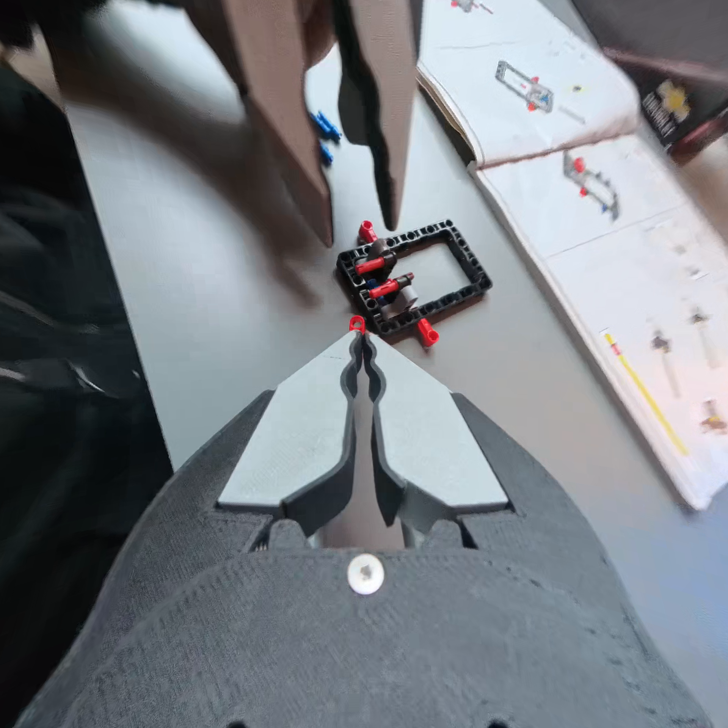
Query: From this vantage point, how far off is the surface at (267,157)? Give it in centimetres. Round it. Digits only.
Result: 20
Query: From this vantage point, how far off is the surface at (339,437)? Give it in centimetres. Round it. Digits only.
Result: 8
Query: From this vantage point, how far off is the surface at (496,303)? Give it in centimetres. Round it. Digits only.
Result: 20
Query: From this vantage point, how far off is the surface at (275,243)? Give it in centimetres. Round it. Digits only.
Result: 18
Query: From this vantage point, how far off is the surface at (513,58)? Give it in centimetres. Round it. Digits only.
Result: 28
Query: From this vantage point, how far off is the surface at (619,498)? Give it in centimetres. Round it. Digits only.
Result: 18
